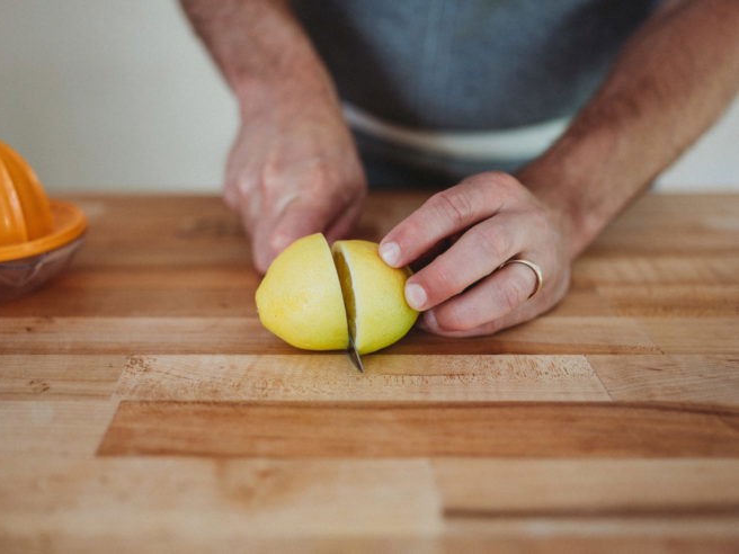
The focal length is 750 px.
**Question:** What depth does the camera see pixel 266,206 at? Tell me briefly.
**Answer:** Roughly 501 millimetres from the viewpoint.

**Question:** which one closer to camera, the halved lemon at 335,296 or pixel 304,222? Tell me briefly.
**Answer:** The halved lemon at 335,296 is the nearer one.

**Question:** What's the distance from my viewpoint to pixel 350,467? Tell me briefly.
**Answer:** Its depth is about 341 millimetres.

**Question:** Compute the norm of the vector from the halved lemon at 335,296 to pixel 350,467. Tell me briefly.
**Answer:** Roughly 96 millimetres in a straight line.

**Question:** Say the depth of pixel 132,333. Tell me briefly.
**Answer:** I'd estimate 445 millimetres.

